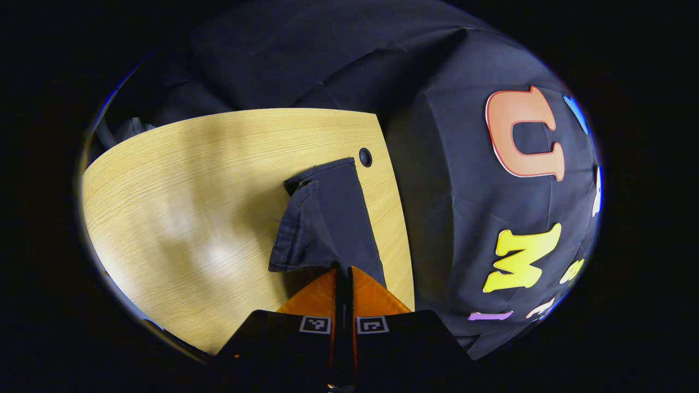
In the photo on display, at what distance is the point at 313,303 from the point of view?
0.084 metres

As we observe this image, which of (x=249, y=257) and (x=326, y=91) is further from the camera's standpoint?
(x=326, y=91)

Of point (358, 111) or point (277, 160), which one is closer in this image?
point (277, 160)

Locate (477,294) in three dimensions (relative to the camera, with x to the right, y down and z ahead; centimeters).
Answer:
(54.6, 45.0, 48.2)

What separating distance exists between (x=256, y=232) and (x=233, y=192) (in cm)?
7.1

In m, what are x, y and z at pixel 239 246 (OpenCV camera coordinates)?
(-0.149, 0.071, 0.198)

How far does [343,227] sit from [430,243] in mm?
391

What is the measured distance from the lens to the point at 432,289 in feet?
2.104

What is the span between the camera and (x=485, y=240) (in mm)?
425

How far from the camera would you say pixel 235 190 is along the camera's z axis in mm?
204

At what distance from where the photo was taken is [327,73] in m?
0.444

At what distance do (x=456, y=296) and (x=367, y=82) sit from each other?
103.7 cm

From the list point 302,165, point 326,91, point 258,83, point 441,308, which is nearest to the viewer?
point 302,165

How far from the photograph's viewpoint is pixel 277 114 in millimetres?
254

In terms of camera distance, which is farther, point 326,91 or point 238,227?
point 326,91

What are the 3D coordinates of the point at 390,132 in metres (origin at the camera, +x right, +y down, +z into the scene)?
(0.137, -0.252, 0.513)

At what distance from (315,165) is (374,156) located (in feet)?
0.733

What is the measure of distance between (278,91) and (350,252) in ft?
2.194

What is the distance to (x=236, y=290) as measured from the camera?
7.00 inches

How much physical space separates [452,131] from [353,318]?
0.507 m

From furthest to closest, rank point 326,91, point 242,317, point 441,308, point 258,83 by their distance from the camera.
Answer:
1. point 441,308
2. point 326,91
3. point 258,83
4. point 242,317

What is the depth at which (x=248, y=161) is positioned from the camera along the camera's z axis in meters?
0.219

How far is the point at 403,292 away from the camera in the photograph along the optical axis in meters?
0.611
